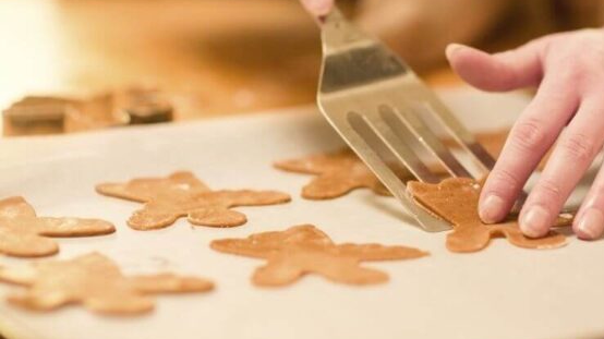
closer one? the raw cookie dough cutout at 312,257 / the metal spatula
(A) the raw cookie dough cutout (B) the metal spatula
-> A
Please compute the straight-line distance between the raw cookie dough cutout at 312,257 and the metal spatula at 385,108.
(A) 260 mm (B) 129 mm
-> B
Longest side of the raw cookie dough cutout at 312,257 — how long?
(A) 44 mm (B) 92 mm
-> B
